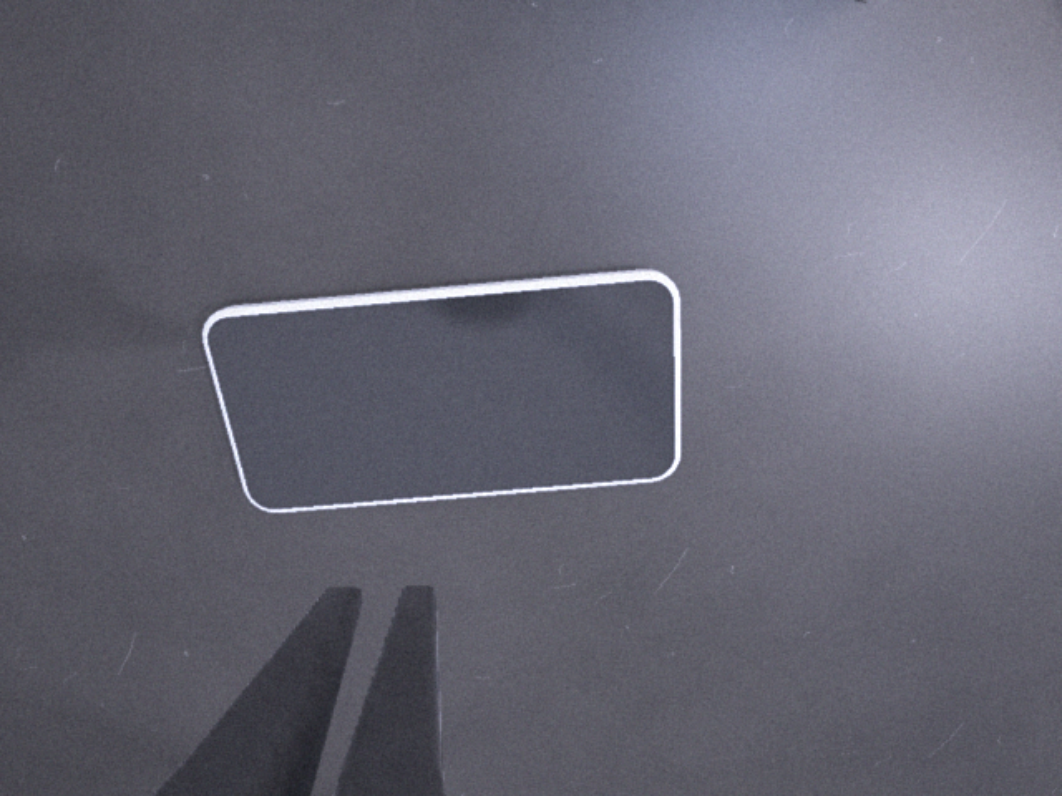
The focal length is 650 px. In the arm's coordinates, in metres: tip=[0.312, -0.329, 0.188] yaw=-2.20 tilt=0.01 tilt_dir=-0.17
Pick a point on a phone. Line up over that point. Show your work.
Phone: pixel (452, 390)
Going straight down, the gripper lands at: (446, 389)
Gap right in the picture ≈ 0.001 m
Gap up in the picture ≈ 0.000 m
Picture right, in the arm's axes = (cos(yaw), sin(yaw)) = (cos(-2.20), sin(-2.20)) = (-0.589, -0.808)
Picture up, in the arm's axes = (-sin(yaw), cos(yaw)) = (0.808, -0.589)
Move = gap right × picture right + gap up × picture up = 0.001 × (-0.589, -0.808) + 0.000 × (0.808, -0.589) = (-0.001, -0.001) m
Target = tip + move = (0.312, -0.329) + (-0.001, -0.001) = (0.311, -0.330) m
Distance to move = √((-0.001)² + (-0.001)²) = 0.001 m
Lined up before the move (within 0.02 m)? 0.001 < 0.02, so yes
